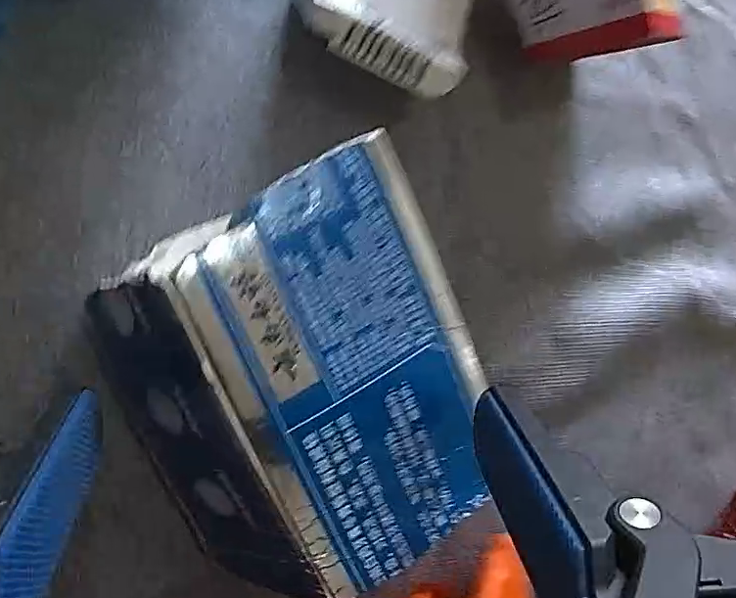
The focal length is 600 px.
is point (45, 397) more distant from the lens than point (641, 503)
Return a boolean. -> true
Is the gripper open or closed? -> The gripper is open, with its two fingers spread wide apart.
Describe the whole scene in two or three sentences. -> A gripper with two blue-padded fingers reaches over a grey, slightly shiny cloth surface. Between the fingers is a blue, white and dark package covered in small printed text. At the top are parts of a white item with a barcode-like pattern and a red and white box, and something bright orange shows at the bottom edge.
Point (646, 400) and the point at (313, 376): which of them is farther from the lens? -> That would be point (646, 400).
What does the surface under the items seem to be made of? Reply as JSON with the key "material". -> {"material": "fabric"}
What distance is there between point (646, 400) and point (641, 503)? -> roughly 14.2 cm
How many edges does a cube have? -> 12 edges
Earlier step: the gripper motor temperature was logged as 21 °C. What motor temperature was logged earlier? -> 21 °C
